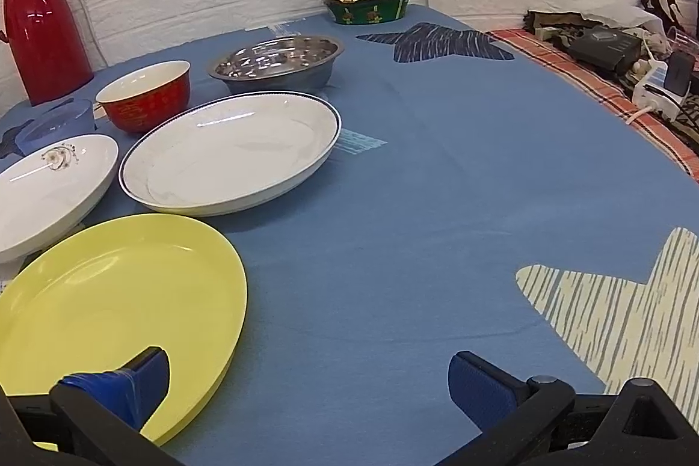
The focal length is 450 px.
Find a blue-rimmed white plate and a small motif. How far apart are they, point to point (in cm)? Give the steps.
Blue-rimmed white plate: at (230, 151), depth ≈ 37.4 cm
Small motif: at (56, 159), depth ≈ 40.5 cm
Offset across the image ≈ 19.4 cm
Depth offset = 40.5 − 37.4 = 3.1 cm
Total distance = √(offset across the image² + depth offset²) = √(19.4² + 3.1²) = 19.6 cm
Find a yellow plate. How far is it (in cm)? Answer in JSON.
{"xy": [109, 308], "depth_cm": 25.4}
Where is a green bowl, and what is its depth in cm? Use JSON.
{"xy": [365, 4], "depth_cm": 65.9}
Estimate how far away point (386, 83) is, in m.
0.457
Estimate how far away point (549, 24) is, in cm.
82.6
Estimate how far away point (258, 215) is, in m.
0.306
